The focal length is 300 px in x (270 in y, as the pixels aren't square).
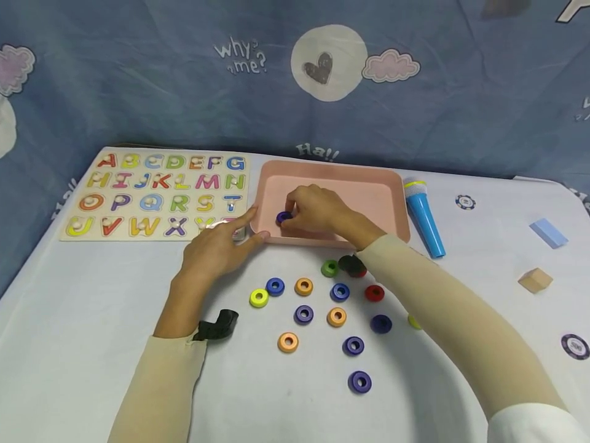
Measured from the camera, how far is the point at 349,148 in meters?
0.64

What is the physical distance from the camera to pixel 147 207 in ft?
1.77

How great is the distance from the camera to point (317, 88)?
0.52 metres

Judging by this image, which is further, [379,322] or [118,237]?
[118,237]

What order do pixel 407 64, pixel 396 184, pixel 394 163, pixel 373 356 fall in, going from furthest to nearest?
pixel 394 163, pixel 396 184, pixel 407 64, pixel 373 356

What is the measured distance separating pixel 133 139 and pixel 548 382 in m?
0.77

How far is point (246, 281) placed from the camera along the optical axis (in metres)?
0.48

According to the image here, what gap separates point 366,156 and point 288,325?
1.398ft

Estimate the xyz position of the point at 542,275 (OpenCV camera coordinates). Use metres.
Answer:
(0.400, 0.096, 0.466)

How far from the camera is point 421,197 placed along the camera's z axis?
1.799 feet

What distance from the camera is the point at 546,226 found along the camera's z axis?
54.6 cm

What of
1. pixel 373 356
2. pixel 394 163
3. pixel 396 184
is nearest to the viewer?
pixel 373 356

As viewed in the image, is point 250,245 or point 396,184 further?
point 396,184

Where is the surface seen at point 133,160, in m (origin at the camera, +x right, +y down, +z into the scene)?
(-0.315, -0.132, 0.596)

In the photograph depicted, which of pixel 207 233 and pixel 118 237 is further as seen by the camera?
pixel 118 237

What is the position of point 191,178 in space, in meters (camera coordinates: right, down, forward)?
(-0.197, -0.093, 0.580)

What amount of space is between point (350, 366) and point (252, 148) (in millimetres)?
524

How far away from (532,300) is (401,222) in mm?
250

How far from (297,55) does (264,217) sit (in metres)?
0.30

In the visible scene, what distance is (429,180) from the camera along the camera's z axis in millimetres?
619

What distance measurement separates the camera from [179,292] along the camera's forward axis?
0.36 metres

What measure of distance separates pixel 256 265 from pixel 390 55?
1.434 feet

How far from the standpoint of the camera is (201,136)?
2.153 ft
